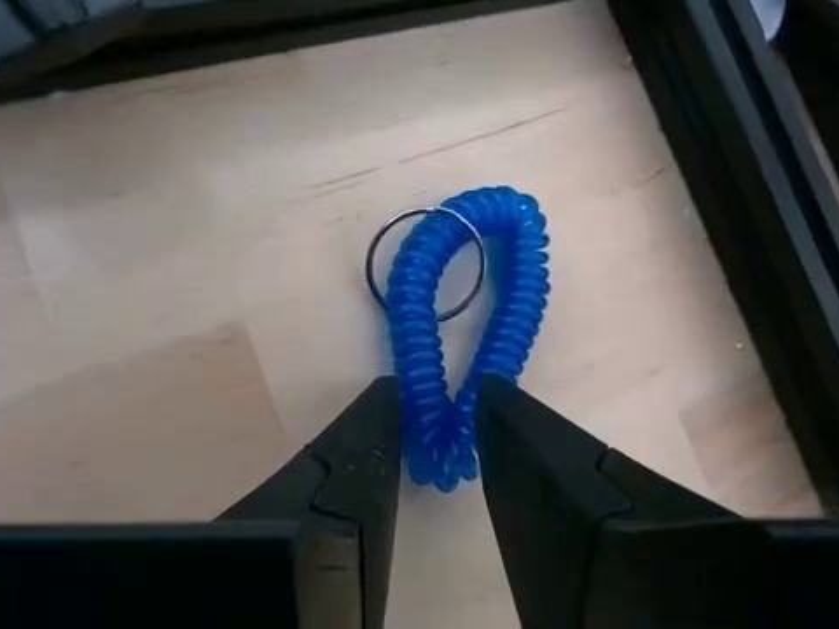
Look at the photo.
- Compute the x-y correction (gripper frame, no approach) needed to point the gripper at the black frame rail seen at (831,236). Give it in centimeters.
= 9.0 to the right, 2.6 up
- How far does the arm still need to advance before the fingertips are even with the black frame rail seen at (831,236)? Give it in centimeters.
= 3.3
